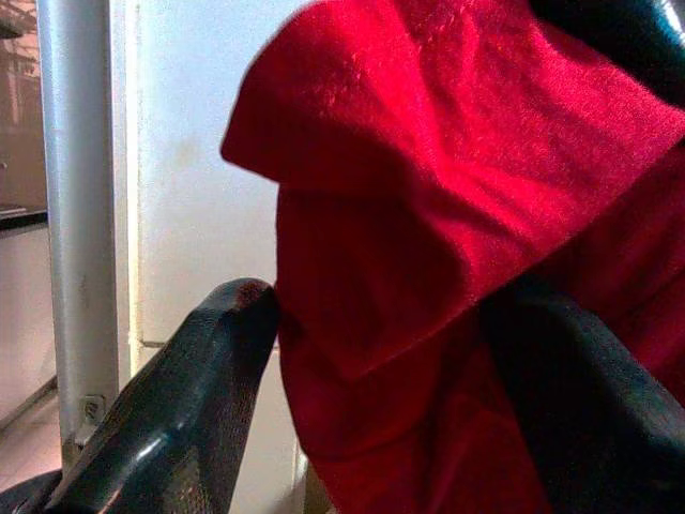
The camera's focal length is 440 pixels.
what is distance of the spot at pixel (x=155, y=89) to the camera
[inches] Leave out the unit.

10.1

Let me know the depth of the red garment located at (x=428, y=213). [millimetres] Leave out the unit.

61

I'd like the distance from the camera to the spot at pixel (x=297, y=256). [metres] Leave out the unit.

0.080

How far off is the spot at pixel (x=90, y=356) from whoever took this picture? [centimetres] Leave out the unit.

26.6

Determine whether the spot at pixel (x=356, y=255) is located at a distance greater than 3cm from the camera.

Yes

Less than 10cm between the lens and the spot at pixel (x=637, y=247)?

Yes

